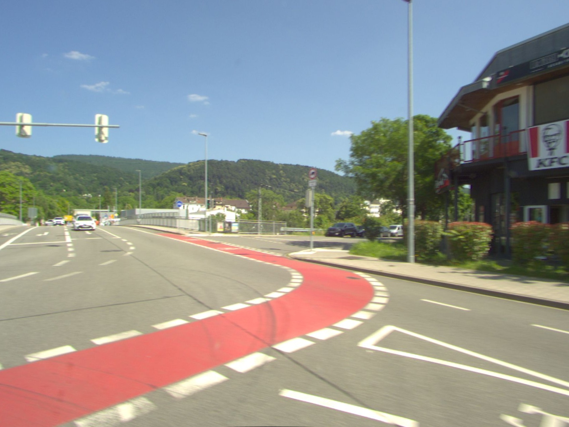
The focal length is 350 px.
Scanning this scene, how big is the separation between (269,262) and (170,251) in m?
5.56

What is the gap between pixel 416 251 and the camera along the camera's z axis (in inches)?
507

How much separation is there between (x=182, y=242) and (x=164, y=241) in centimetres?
127

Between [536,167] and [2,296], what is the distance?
53.7 feet

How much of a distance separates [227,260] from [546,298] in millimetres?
9524

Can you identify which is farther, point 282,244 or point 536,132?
point 282,244

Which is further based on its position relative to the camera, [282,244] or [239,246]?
[282,244]

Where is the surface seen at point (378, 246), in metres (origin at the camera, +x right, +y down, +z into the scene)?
(4.20, 1.40, 15.79)

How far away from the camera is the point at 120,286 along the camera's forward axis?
755 centimetres

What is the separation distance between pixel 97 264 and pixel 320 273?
7278 mm

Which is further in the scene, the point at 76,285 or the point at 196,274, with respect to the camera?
the point at 196,274

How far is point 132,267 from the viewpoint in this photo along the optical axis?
10.4 metres

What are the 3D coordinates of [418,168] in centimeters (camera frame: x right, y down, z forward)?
(774, -249, 2061)

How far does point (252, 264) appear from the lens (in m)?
12.4

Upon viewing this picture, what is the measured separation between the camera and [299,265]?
12403mm

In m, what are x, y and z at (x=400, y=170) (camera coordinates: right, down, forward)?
(6.28, -2.20, 19.26)

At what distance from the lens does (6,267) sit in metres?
10.5

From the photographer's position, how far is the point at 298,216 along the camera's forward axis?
146 ft

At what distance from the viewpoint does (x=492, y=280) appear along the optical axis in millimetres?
9214

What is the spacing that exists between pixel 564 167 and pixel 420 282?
7481mm

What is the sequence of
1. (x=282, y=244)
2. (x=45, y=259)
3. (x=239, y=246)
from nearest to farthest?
(x=45, y=259) < (x=239, y=246) < (x=282, y=244)

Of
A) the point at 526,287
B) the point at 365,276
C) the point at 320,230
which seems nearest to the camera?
the point at 526,287

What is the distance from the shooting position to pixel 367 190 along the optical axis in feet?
70.5
